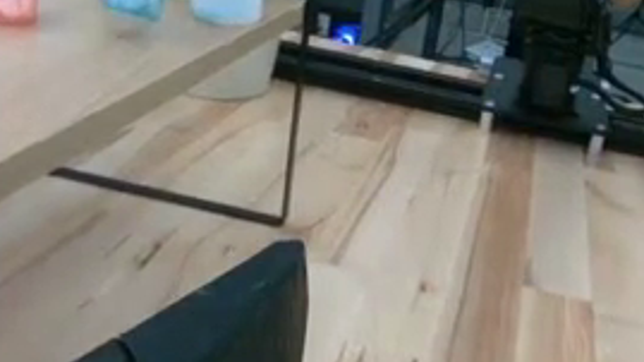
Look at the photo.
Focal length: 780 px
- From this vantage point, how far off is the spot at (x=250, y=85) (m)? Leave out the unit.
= 0.737
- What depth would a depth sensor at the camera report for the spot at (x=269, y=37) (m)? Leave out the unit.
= 0.401
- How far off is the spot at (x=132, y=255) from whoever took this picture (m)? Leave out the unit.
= 0.463
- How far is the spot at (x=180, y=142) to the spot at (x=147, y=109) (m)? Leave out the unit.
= 0.338
